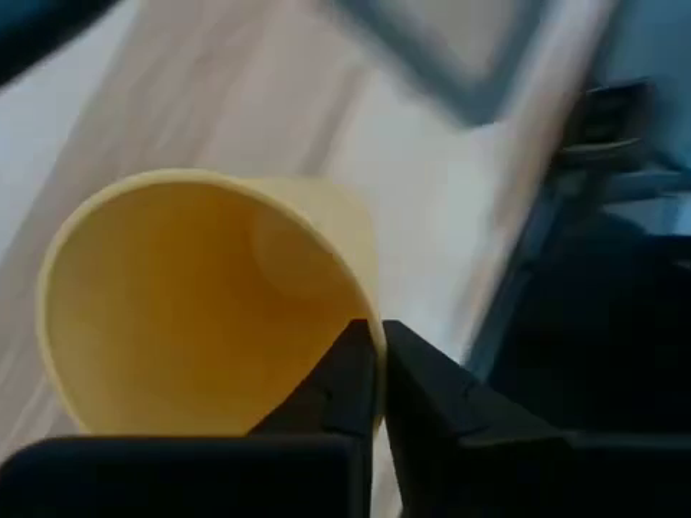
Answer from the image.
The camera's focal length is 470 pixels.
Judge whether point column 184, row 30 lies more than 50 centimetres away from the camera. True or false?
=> false
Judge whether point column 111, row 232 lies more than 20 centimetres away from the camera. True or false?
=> false
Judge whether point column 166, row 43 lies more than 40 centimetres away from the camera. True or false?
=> false
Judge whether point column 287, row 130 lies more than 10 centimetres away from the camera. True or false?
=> true
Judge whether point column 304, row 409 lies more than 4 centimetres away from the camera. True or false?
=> true
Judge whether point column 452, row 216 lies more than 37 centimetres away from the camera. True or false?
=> false
